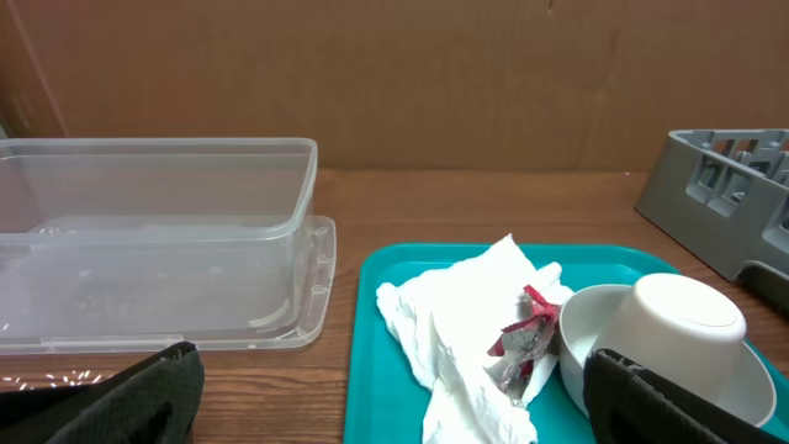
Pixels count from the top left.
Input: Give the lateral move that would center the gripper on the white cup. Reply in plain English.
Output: Should be 15.2 cm right.
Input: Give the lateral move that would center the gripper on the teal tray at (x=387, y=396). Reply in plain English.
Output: Should be 0.6 cm left.
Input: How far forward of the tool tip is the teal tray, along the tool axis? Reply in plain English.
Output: 12.0 cm forward.
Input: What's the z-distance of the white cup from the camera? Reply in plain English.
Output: Looks like 21.6 cm.
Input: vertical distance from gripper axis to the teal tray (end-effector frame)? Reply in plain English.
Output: The teal tray is 15.1 cm down.
